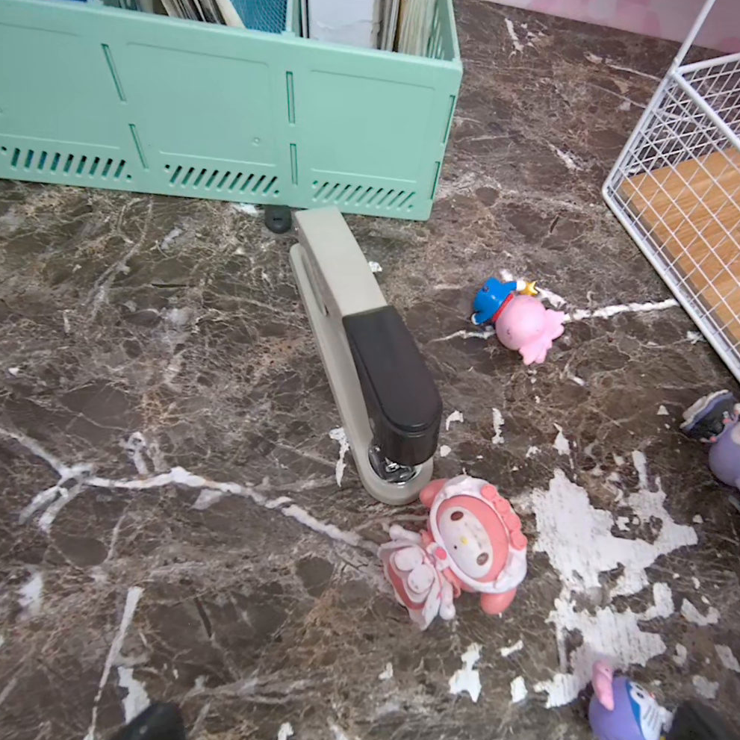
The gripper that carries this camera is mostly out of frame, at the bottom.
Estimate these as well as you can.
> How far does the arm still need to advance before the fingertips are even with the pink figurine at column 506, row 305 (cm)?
About 21.9 centimetres.
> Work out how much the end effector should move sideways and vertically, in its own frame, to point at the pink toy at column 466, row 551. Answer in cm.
1.8 centimetres right, 4.3 centimetres down.
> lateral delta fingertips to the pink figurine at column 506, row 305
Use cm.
4.6 centimetres right.
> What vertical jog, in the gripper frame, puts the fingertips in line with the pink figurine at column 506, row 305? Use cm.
2.5 centimetres up.
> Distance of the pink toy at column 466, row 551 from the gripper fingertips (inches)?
About 4.5 inches.
